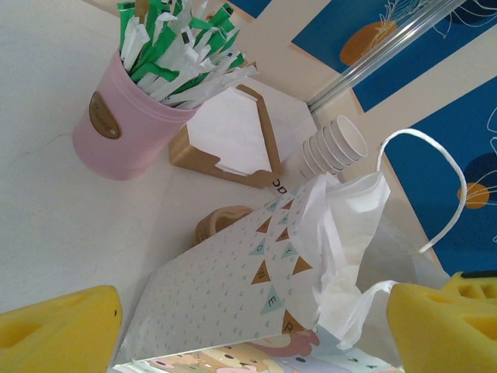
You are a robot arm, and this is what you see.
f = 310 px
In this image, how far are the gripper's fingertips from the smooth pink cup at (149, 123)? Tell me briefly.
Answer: My estimate: 27.6 cm.
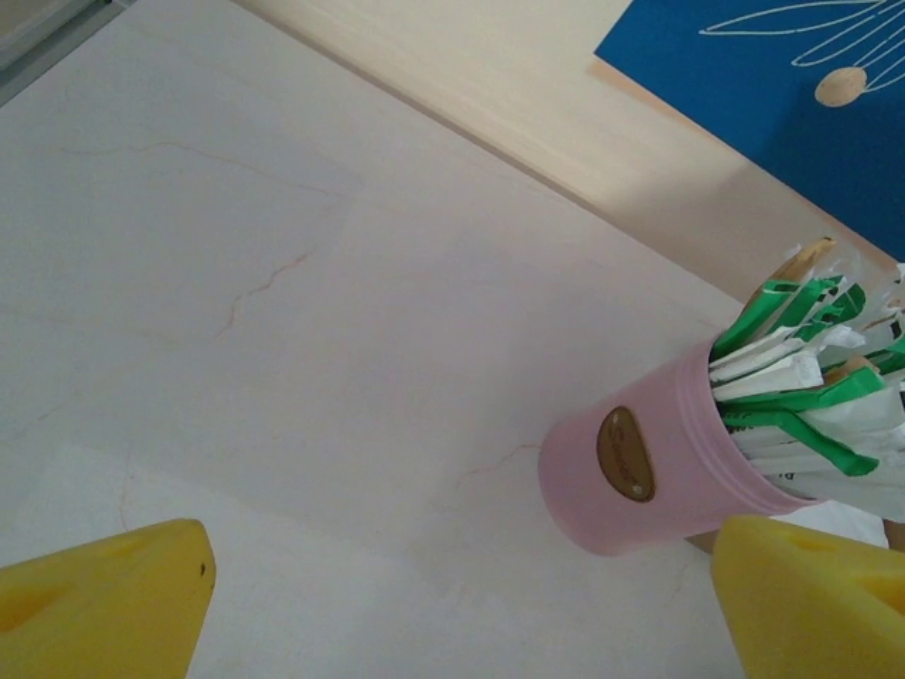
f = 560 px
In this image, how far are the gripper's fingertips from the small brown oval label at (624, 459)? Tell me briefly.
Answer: My estimate: 26.1 cm.
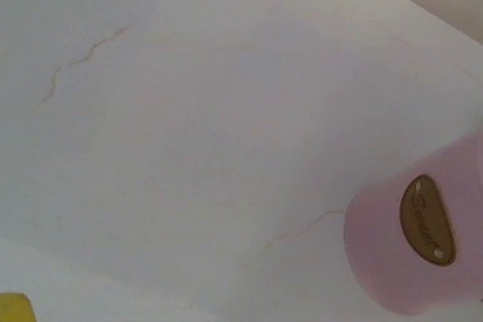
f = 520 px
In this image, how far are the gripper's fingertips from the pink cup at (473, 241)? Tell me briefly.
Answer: My estimate: 24.0 cm.
